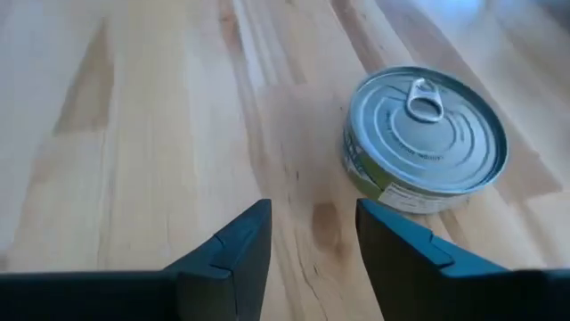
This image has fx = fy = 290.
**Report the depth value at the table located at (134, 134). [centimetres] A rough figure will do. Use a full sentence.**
Along the camera's viewing axis, the table located at (134, 134) is 18 centimetres out.

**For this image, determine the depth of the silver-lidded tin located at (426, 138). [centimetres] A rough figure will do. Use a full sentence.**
The silver-lidded tin located at (426, 138) is at a depth of 15 centimetres.

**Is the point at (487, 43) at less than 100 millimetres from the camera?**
No.

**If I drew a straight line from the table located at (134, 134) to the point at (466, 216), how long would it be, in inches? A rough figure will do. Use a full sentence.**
The estimated distance from the point at (466, 216) to the table located at (134, 134) is 8 inches.

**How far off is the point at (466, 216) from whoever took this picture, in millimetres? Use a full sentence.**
Along the camera's viewing axis, the point at (466, 216) is 163 millimetres out.

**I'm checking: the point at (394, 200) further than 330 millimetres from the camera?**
No.

